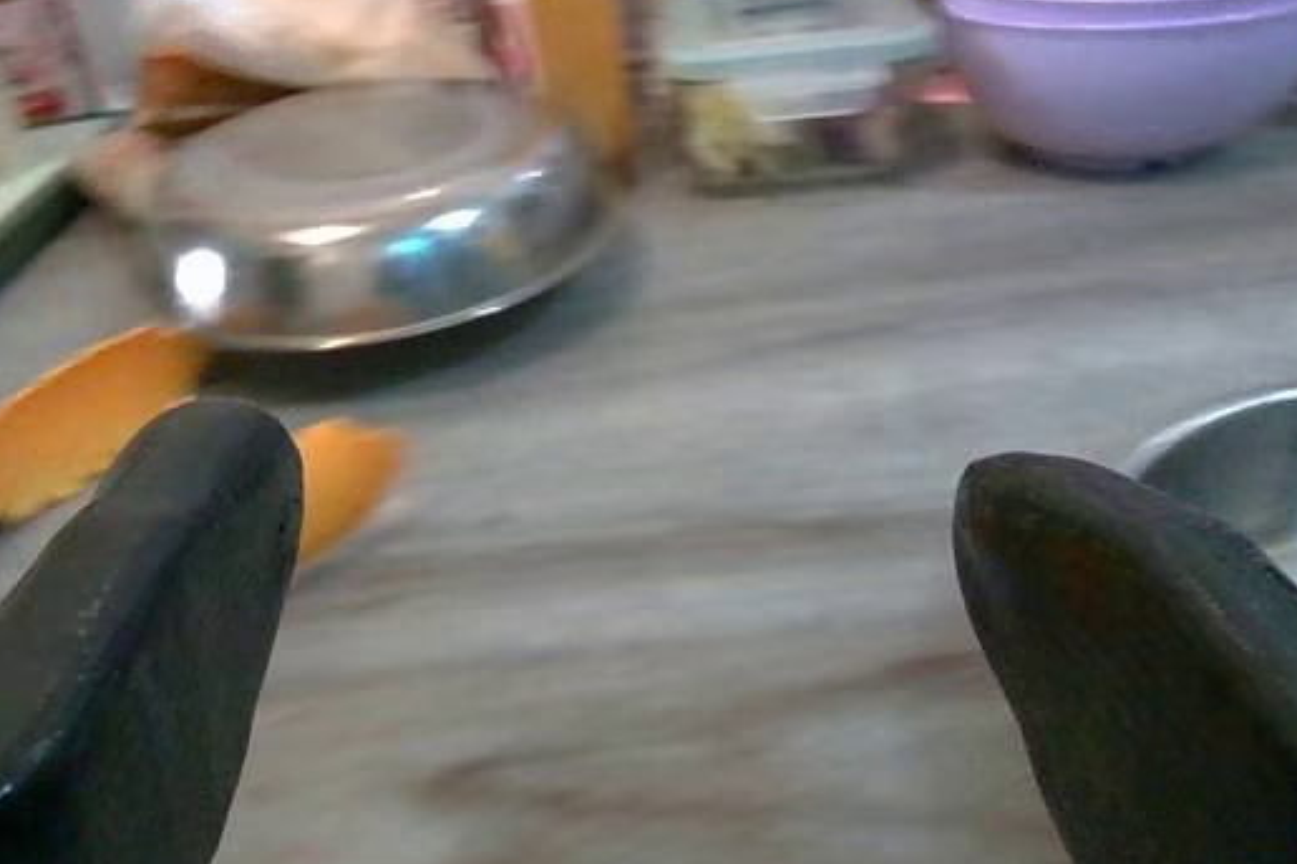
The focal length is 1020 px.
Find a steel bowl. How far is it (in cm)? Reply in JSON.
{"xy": [368, 212], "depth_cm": 30.5}
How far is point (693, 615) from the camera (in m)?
0.211
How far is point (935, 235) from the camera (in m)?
0.346
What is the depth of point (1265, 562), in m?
0.073
